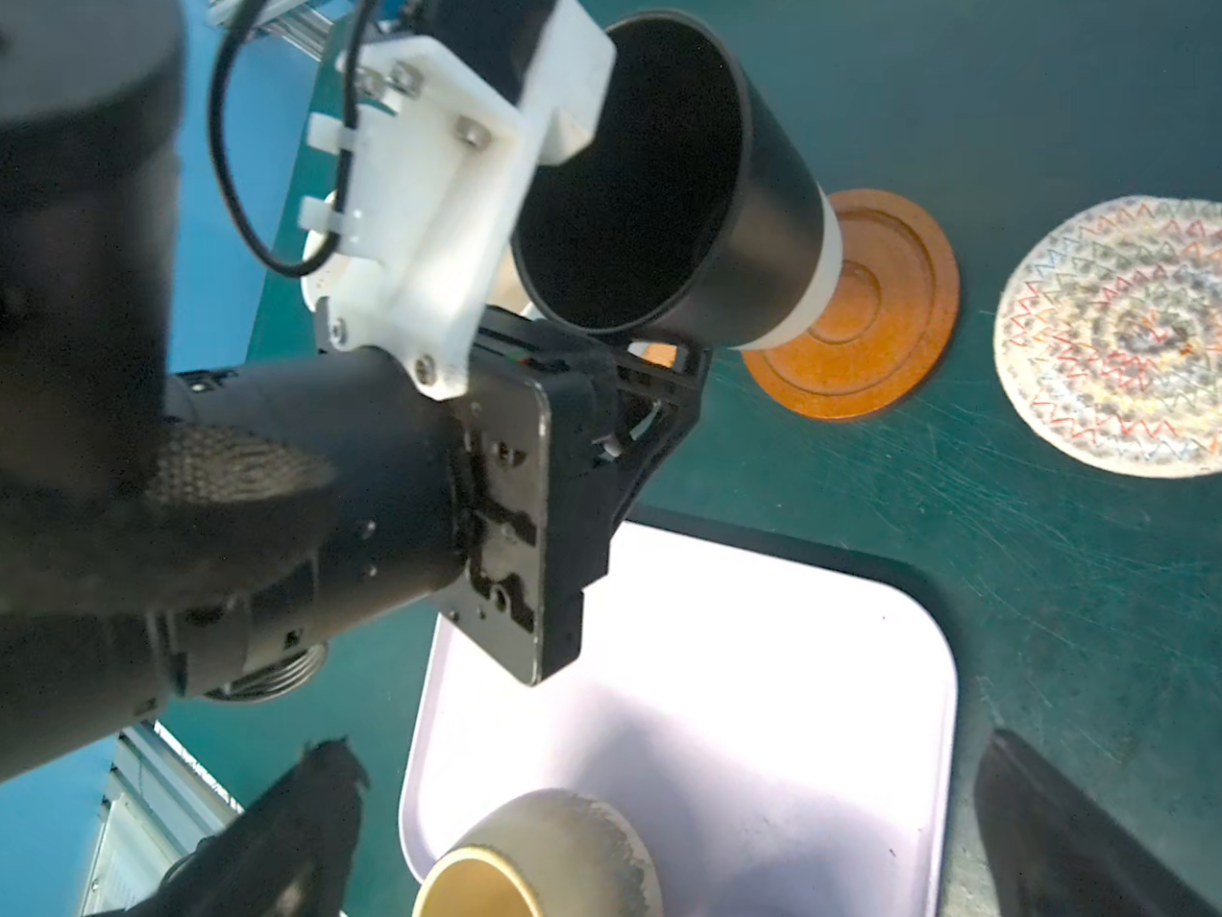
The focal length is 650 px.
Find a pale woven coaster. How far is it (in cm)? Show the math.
Location: (1167, 334)
Edges: (1157, 477), (1181, 200)
Span in the image = sqrt((1181 - 1157)^2 + (477 - 200)^2) = 278 px
Physical span: about 10.4 cm
Distance = focal length * physical span / span in the image = 650 * 10.4 / 278 = 24.3 cm
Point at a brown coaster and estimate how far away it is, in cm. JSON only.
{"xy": [893, 310], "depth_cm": 30.7}
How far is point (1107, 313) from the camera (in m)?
0.26
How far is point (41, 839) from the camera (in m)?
0.64
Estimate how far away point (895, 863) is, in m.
0.27
